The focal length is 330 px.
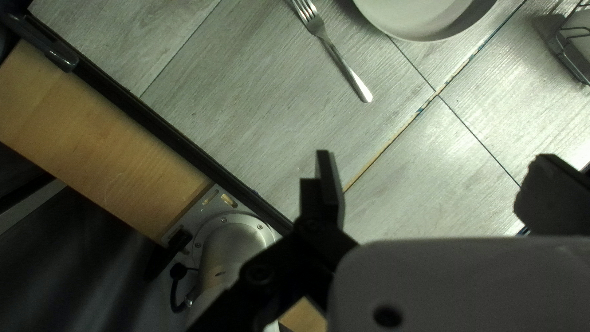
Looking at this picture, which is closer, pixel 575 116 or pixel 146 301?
pixel 575 116

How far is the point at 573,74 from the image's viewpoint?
51.9cm

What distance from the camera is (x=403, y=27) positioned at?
46.0cm

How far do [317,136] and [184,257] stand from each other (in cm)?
27.4

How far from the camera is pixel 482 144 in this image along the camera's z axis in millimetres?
533

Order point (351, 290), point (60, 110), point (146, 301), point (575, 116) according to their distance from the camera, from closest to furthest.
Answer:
point (351, 290), point (60, 110), point (575, 116), point (146, 301)

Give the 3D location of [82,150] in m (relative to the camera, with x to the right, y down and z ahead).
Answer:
(-0.285, -0.021, 0.448)

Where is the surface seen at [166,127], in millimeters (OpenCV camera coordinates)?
(-169, -51, 442)

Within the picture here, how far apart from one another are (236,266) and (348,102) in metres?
0.272

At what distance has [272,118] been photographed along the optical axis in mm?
472

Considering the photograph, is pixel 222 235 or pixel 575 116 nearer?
pixel 222 235

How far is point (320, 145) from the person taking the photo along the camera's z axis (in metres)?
0.494

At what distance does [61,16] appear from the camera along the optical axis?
1.311 feet

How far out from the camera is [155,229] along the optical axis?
0.494 m

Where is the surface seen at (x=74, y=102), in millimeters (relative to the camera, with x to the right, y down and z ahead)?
(-284, -82, 431)

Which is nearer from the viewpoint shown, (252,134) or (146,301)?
(252,134)

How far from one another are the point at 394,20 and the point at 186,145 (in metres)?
0.333

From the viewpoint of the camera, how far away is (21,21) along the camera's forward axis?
371mm

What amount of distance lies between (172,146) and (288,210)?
195 mm

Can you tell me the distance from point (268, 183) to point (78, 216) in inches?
19.82

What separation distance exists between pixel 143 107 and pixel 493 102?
1.682 ft

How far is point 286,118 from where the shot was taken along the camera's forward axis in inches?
18.70

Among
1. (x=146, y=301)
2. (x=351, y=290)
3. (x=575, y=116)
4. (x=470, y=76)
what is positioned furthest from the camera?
(x=146, y=301)
